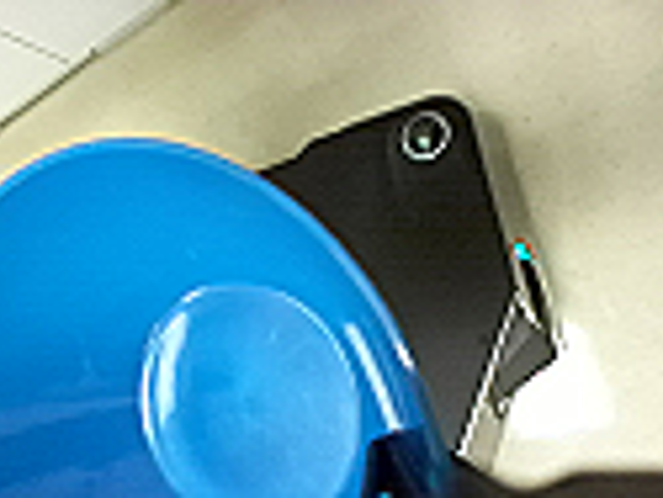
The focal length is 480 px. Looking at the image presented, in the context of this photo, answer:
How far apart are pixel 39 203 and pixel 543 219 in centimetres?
72.3

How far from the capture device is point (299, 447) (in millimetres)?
175

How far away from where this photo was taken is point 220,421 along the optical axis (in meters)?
0.19

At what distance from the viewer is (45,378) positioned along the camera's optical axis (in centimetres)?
19.1

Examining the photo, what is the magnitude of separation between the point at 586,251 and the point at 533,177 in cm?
14.0

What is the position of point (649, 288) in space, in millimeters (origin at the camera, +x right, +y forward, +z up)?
(455, 684, -57)

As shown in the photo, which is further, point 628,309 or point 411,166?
point 628,309

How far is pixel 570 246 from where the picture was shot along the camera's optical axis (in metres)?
0.73

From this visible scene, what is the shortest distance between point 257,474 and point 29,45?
1.23 meters

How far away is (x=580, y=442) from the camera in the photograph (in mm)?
705

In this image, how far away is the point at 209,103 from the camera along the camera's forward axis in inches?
41.90

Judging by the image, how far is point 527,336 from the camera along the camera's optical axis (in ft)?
1.66

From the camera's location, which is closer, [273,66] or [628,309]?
[628,309]

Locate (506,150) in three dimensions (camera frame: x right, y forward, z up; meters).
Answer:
(0.286, 0.782, 0.161)

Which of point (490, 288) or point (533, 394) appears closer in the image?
point (490, 288)

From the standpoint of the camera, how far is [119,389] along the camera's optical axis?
202 mm

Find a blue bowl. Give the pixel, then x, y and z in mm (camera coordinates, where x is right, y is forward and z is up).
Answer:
(156,357), at (-75, 205, -47)

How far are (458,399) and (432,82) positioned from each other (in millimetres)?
583
